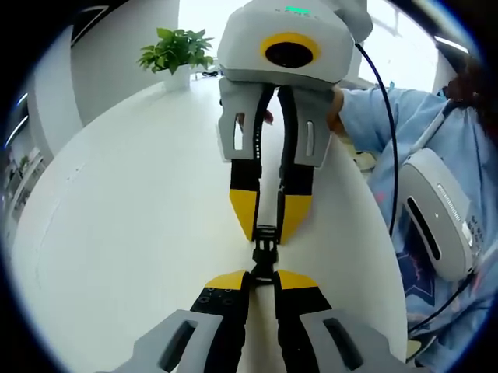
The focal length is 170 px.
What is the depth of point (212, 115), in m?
0.346
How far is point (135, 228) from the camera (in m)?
0.145
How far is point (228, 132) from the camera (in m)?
0.111
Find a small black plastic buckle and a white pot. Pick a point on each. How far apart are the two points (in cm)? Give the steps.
Small black plastic buckle: at (265, 254), depth ≈ 13.3 cm
White pot: at (177, 81), depth ≈ 57.9 cm
Offset across the image ≈ 70.5 cm
Depth offset = 57.9 - 13.3 = 44.6 cm
Total distance = sqrt(offset across the image^2 + depth offset^2) = sqrt(70.5^2 + 44.6^2) = 83.4 cm
